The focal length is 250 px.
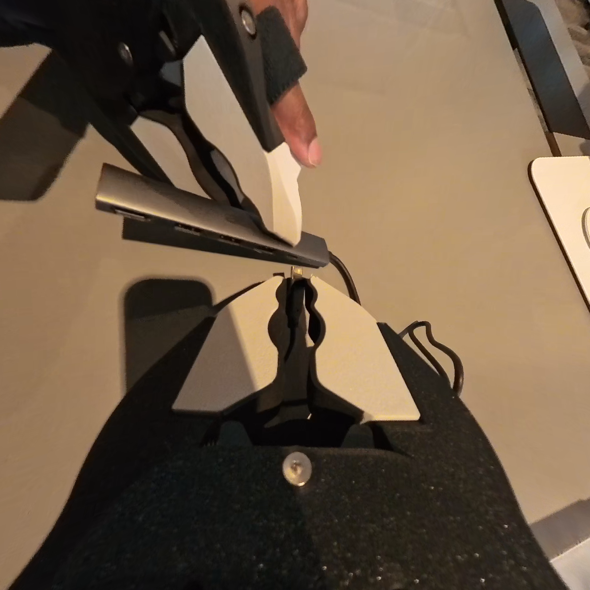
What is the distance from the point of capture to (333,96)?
0.734ft

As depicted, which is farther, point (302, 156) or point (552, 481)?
point (552, 481)

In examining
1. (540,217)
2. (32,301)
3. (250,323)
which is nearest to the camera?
(250,323)

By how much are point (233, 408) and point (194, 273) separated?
0.363ft

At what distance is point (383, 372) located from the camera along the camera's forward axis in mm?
76

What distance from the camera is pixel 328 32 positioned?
9.50 inches

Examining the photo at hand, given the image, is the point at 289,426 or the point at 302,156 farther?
the point at 289,426

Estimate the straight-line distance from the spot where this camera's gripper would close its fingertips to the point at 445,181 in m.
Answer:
0.205

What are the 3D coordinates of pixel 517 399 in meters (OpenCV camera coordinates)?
(0.186, 0.087, 0.207)

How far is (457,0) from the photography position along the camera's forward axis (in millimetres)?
328

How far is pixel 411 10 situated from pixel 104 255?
42.5 centimetres

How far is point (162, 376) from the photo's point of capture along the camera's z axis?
0.236 ft

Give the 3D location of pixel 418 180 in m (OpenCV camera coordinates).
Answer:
(0.116, -0.108, 0.232)

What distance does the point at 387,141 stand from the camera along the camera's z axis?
232 millimetres

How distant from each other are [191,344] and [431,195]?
247mm

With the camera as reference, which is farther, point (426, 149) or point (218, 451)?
point (426, 149)

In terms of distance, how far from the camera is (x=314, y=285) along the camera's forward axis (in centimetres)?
11.9

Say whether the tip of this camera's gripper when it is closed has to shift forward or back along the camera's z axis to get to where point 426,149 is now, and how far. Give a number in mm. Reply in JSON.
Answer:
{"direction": "forward", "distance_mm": 100}

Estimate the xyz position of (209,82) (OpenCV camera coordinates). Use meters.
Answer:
(-0.033, -0.081, 0.094)

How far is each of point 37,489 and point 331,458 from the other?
0.490 ft

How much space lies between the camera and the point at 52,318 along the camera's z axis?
129 millimetres

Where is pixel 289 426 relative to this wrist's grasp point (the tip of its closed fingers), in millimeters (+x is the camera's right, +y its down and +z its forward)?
(-4, 88, 6)

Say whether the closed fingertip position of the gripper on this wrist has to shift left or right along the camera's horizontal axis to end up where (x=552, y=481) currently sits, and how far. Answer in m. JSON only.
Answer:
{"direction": "right", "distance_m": 0.205}

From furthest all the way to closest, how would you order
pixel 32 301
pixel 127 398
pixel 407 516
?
pixel 32 301 → pixel 127 398 → pixel 407 516

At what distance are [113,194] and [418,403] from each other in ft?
0.399

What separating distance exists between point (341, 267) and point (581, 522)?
0.280 m

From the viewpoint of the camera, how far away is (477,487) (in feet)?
0.170
